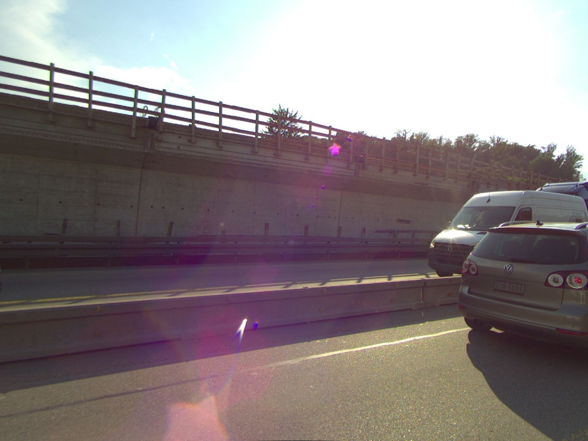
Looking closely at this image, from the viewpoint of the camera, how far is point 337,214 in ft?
64.2

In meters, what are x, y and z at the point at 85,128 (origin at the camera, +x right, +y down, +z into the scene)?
(-7.17, -3.05, 12.62)

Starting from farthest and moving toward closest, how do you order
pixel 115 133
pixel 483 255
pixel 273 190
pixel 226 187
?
pixel 273 190
pixel 226 187
pixel 115 133
pixel 483 255

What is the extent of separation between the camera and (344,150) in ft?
59.9

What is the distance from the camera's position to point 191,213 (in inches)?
616

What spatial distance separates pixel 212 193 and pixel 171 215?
6.40 ft

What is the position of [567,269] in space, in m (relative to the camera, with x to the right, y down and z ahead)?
(2.72, 0.47, 3.55)

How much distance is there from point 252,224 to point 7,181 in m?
9.12

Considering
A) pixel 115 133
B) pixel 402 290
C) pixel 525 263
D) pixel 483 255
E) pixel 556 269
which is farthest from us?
pixel 115 133

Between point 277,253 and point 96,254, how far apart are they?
20.8 feet

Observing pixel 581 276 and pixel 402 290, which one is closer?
pixel 581 276

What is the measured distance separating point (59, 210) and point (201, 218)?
5.16 m

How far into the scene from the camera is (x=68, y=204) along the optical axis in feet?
43.9

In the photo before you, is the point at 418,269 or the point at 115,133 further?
the point at 115,133

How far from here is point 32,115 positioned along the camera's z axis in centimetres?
1188

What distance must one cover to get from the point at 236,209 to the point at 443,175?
13310 millimetres

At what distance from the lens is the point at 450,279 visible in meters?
4.32

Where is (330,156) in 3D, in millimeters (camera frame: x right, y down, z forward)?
(1785, -3071, 17864)

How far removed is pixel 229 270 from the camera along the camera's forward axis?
33.8 feet

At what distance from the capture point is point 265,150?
1611 centimetres

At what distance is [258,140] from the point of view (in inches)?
630

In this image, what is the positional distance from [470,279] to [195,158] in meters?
12.7

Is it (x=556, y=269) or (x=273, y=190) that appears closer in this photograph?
(x=556, y=269)
